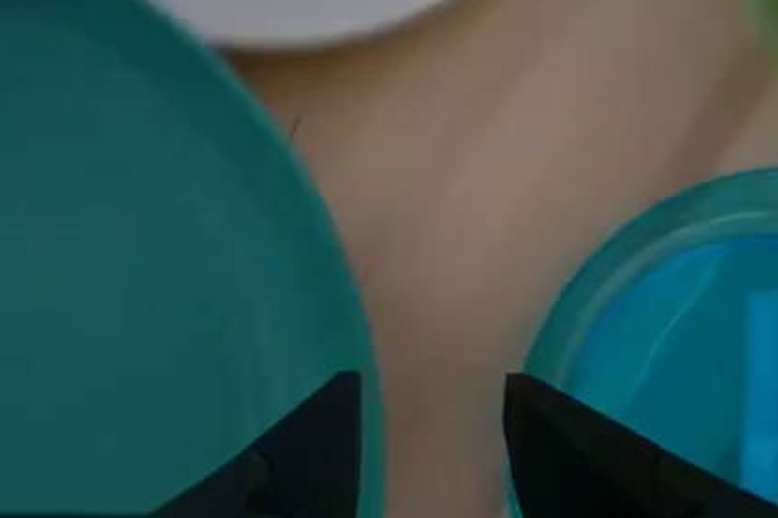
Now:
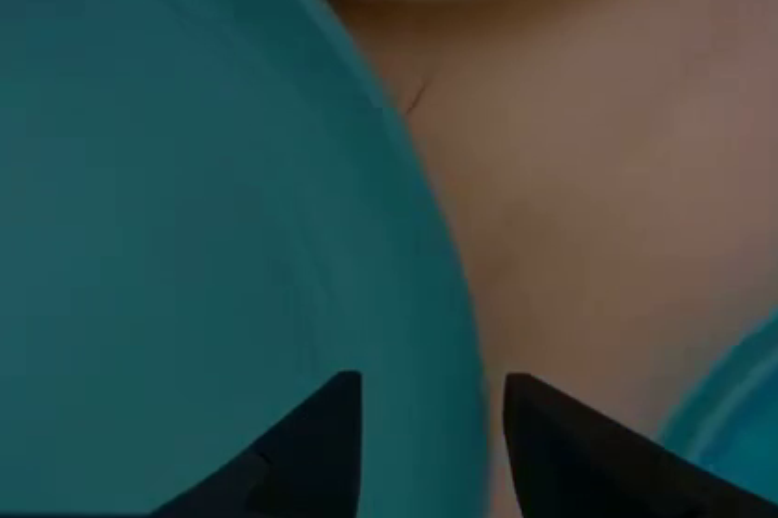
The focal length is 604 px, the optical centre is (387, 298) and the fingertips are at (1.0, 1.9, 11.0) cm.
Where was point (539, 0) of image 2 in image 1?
[375, 54]
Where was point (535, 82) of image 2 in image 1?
[381, 114]
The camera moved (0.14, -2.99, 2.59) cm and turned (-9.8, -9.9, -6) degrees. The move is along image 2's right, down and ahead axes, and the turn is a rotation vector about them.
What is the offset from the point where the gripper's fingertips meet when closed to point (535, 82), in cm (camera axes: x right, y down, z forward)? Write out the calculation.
Match in image 1: (381, 114)
Lens distortion: small
Corrected for the turn = (381, 114) rotated by (9.8, 9.9, 6) degrees = (517, -5)
Parallax in y = -5 - 82 = -87 px
Pixels from centre = -5 - 298 = -303 px
Depth = (focal length · move down - pixels from centre · move ahead) / parallax = (604 · (-2.99) - (-303) · 2.59) / (-87) = (-1805.96 - (-784.77)) / (-87) = -1021.19 / (-87) = 11.7 cm
Right of the camera = (x - centre x) · depth / focal length = (535 - 387) · 11.7 / 604 = 2.9 cm
Down from the camera = (y - centre y) · depth / focal length = (82 - 298) · 11.7 / 604 = -4.2 cm
Offset = (right, down, depth) - fingertips = (2.9, -4.2, 11.7) - (1.0, 1.9, 11.0) = (1.9, -6.1, 0.7) cm
Would closing now pinch that exact spot? no
